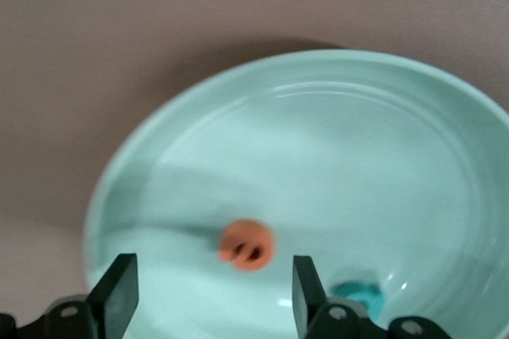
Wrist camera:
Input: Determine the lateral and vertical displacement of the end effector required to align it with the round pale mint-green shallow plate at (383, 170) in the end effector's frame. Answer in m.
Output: right 0.074 m, up 0.041 m
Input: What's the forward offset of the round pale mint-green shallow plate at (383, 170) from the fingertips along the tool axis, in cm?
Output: 1.5 cm
